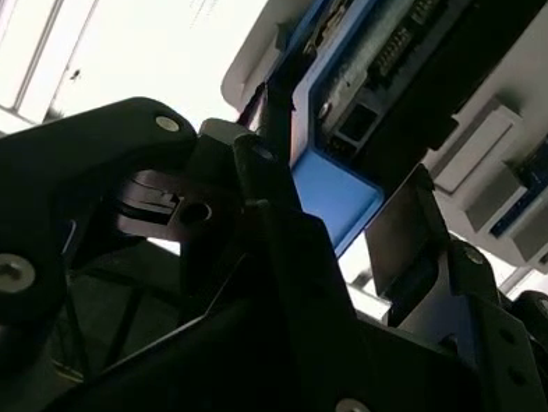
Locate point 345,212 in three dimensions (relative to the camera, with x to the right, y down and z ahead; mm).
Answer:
(17, 2, 128)

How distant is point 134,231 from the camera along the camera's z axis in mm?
108

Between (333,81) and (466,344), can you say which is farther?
(333,81)

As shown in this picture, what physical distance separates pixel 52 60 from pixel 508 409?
10.58 inches

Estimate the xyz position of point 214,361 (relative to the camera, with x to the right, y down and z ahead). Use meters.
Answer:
(-0.008, 0.020, 0.073)

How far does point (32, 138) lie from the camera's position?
3.37 inches

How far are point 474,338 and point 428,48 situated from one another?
59 millimetres

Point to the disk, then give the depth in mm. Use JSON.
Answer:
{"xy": [441, 6], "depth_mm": 110}

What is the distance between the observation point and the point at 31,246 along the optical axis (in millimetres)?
68

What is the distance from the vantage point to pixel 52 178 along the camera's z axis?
8.0 centimetres

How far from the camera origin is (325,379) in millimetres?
67

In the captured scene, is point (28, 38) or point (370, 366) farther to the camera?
point (28, 38)

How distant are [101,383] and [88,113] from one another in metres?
0.050

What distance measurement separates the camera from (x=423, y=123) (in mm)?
121

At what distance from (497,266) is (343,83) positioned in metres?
0.244

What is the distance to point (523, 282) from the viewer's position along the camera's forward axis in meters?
0.336

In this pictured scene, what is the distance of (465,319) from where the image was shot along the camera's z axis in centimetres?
9.5
